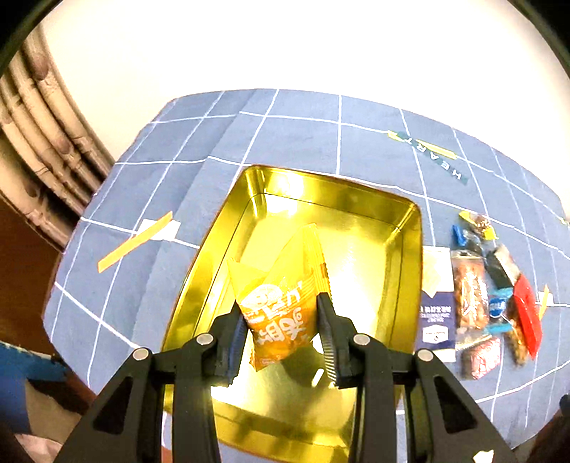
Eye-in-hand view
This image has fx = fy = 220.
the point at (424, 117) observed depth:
33.1 cm.
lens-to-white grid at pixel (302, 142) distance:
29.3 cm.
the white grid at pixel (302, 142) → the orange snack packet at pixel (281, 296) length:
25.5 cm.
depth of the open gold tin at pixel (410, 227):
18.9 cm.
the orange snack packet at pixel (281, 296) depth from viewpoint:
10.5 cm.
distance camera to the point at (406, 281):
17.5 cm.
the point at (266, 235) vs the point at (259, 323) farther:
The point at (266, 235).
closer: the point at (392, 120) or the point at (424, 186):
The point at (424, 186).
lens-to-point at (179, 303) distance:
15.3 cm.
